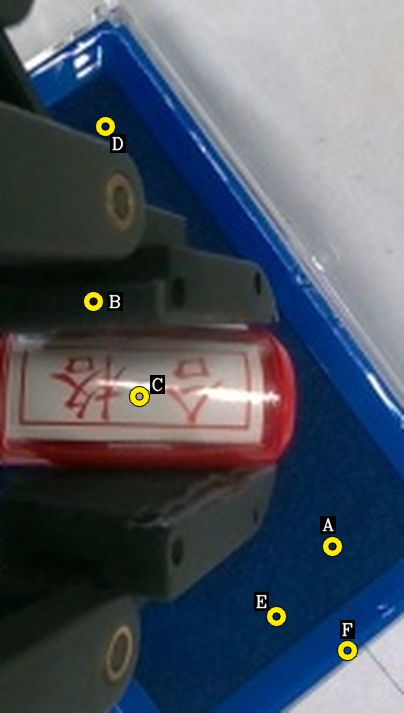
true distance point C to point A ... 6 cm.
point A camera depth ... 14 cm.
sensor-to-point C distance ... 10 cm.
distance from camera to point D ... 13 cm.
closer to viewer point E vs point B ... Point B.
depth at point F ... 13 cm.
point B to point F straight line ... 9 cm.
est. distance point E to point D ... 10 cm.
